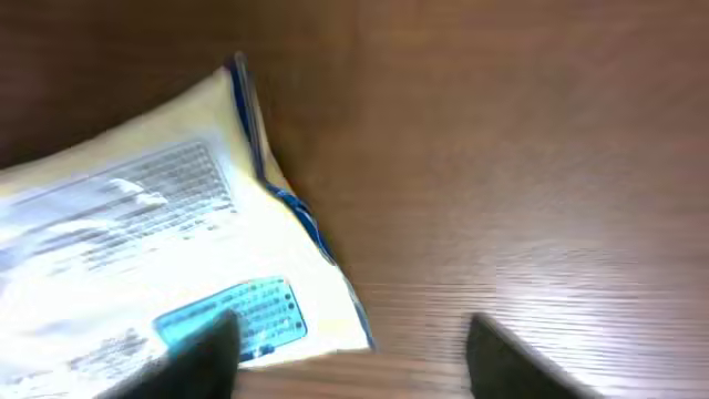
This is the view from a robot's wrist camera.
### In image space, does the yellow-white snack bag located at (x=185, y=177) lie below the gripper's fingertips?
no

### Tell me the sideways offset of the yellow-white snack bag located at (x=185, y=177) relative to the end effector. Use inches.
2.5 inches left

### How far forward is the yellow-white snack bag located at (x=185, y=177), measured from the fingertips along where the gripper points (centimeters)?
5.8 centimeters

